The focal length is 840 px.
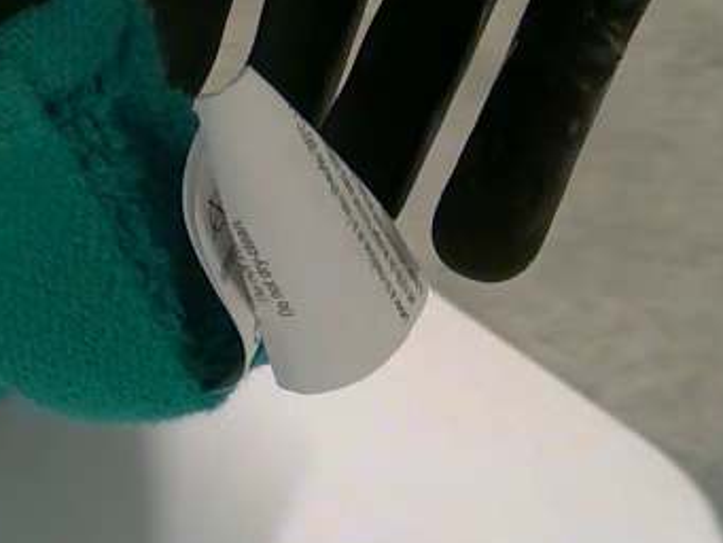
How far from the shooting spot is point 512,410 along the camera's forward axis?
1.926 feet

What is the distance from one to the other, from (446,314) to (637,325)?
0.141 m

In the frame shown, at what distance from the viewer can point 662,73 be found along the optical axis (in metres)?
0.607

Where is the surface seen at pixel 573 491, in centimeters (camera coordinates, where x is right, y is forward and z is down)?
(12.7, 53.5, 13.3)

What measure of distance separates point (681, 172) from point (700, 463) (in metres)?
0.230

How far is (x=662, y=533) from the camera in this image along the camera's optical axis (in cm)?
56.3

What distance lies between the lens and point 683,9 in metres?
0.592

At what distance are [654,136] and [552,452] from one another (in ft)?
0.766

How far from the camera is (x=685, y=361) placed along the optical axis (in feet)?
2.195

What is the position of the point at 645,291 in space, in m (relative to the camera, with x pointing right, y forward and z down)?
(0.207, 0.658, 0.015)

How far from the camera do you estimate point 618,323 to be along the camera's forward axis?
2.193 feet

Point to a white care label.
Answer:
[314,253]

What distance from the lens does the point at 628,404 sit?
27.04 inches

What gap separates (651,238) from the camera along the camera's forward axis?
25.36 inches

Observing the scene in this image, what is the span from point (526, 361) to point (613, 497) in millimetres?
142
